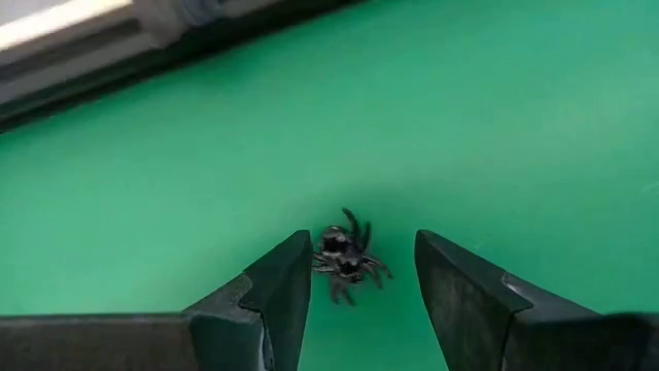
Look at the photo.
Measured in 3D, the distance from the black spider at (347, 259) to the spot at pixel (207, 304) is 6 cm.
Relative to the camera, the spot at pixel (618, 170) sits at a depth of 11 cm.
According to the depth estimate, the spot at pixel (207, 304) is 6 cm from the camera.
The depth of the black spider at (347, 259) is 11 cm.
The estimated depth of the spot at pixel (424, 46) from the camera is 12 cm.
